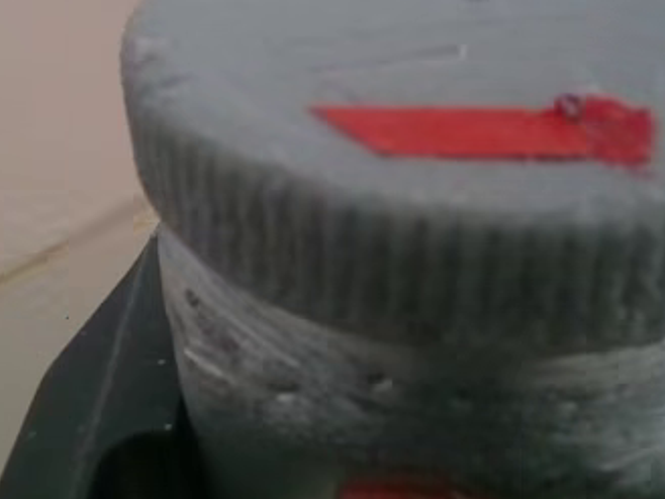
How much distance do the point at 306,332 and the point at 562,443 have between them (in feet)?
0.064

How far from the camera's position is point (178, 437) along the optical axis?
0.063 m

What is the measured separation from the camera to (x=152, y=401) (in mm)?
64

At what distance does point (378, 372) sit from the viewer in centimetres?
5.6

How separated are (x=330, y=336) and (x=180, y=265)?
0.49 inches

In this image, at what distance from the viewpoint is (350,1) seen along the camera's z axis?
6.0cm

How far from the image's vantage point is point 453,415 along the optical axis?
5.6cm

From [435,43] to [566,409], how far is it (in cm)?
2.8

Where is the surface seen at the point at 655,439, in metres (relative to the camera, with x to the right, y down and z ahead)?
(0.023, 0.013, 0.058)

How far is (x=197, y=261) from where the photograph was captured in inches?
2.26

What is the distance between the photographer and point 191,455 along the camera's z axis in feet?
0.211

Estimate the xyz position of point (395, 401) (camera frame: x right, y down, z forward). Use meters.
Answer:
(0.004, 0.010, 0.056)

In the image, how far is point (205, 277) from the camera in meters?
0.057

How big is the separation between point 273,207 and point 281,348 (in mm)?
10

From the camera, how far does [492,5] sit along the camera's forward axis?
0.060 meters

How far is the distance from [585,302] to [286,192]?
0.83 inches

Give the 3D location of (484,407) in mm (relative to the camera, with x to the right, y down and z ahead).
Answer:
(10, 11, 56)
